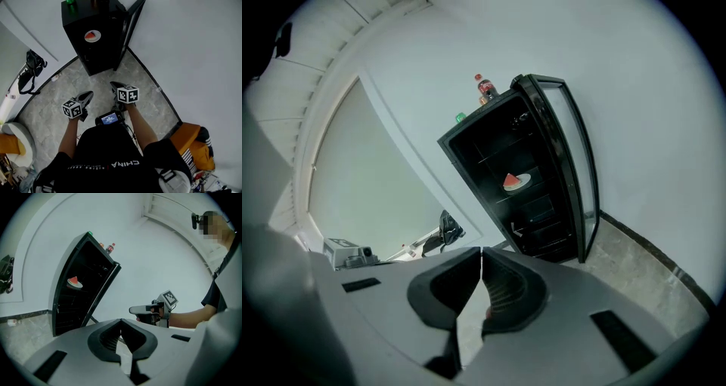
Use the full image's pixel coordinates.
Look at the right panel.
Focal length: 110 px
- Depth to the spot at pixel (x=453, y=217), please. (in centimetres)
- 99.5 cm.
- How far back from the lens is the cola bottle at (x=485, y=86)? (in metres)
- 0.374 m.
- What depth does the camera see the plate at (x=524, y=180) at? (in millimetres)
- 596 mm.
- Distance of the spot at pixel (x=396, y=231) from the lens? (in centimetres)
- 111.6 cm.
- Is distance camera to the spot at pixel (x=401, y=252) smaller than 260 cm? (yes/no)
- Yes.
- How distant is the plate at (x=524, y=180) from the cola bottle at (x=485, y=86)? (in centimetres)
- 48.1 cm.
